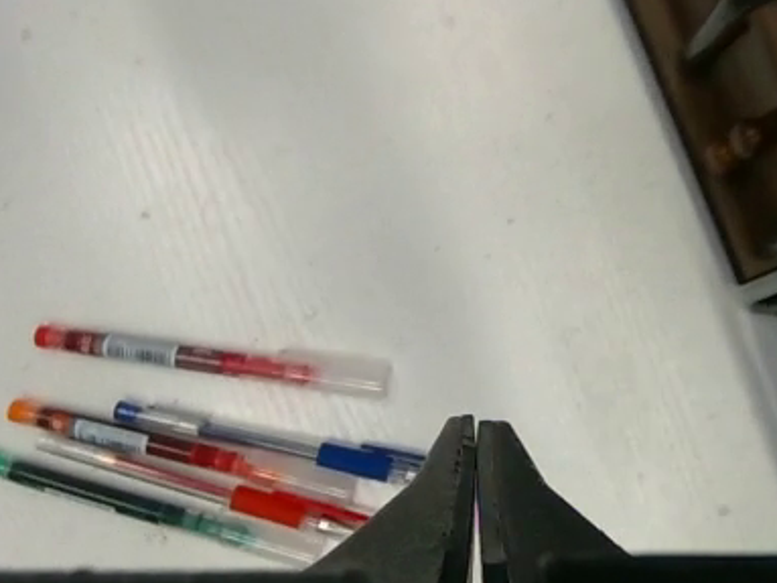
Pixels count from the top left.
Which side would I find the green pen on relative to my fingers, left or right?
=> left
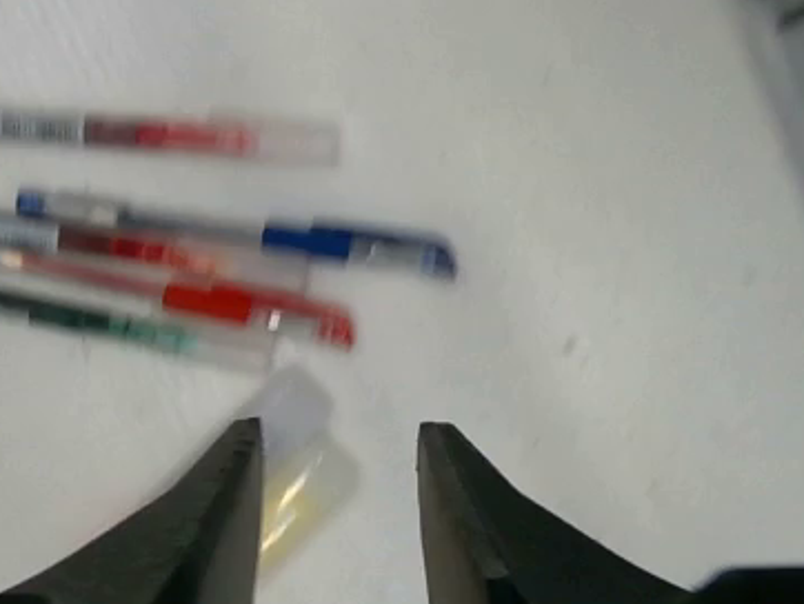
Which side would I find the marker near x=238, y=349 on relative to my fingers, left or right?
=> left
